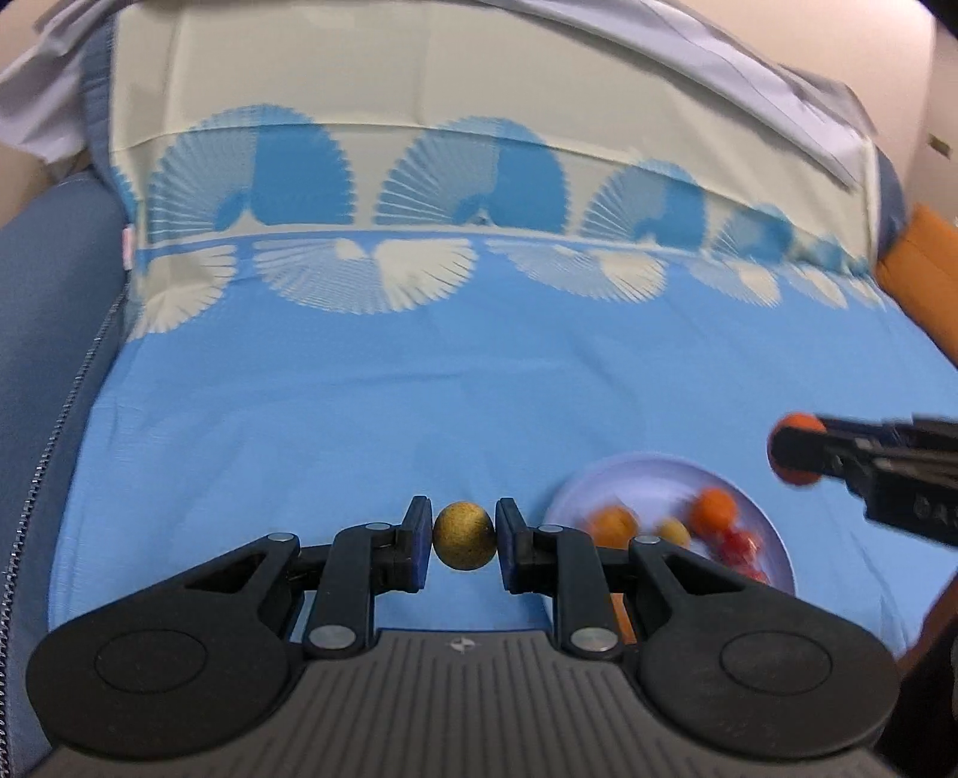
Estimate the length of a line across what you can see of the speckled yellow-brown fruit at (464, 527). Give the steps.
Real span ~ 2.2 cm
Opposite edges: (464, 501), (464, 571)
Span in pixels = 571 - 501 = 70 px
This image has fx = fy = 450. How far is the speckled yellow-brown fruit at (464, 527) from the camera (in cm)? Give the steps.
Distance from the camera = focal length * real span / span in pixels = 450 * 2.2 / 70 = 14.1 cm
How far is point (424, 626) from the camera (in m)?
0.238
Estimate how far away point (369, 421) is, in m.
0.351
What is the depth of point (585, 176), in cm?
57.4
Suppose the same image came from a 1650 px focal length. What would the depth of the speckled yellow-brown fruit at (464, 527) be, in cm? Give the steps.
Distance from the camera = focal length * real span / span in pixels = 1650 * 2.2 / 70 = 51.9 cm
